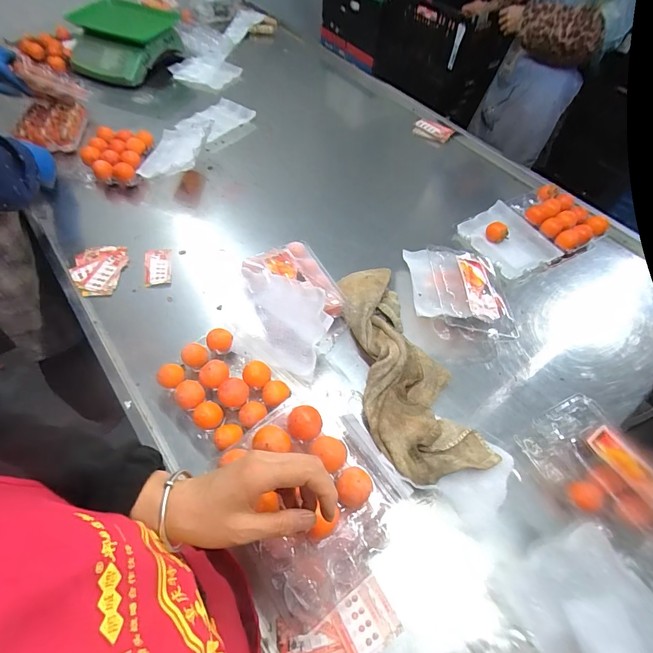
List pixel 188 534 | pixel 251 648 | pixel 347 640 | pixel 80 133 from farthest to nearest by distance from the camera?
pixel 80 133 > pixel 347 640 > pixel 251 648 > pixel 188 534

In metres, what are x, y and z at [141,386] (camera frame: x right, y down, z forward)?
(-0.304, 0.099, 0.615)

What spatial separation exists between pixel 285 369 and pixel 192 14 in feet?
4.647

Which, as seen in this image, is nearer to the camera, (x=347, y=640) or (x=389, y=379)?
(x=347, y=640)

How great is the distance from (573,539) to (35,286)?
1.067 meters

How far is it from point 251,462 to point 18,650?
18.0 centimetres

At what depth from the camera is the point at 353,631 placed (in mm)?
441

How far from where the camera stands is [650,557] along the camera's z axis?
525 millimetres

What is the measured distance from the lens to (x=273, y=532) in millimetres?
310

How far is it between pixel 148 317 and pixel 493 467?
63.7cm

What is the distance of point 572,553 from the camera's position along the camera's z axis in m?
0.483

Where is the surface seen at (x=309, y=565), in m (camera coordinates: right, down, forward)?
(-0.018, 0.255, 0.400)

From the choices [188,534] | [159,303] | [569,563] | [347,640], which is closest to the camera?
[188,534]

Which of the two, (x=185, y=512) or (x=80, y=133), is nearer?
(x=185, y=512)

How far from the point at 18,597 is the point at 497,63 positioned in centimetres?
206.8

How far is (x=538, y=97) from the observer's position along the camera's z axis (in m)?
1.314

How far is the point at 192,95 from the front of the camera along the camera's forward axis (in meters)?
1.189

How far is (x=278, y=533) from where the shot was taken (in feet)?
1.025

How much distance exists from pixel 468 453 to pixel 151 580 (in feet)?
1.579

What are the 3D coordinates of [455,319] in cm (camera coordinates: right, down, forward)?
(22.6, -1.3, 65.5)

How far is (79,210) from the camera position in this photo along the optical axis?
33.94 inches

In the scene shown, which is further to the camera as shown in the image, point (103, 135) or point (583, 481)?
point (103, 135)

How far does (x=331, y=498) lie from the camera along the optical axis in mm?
316
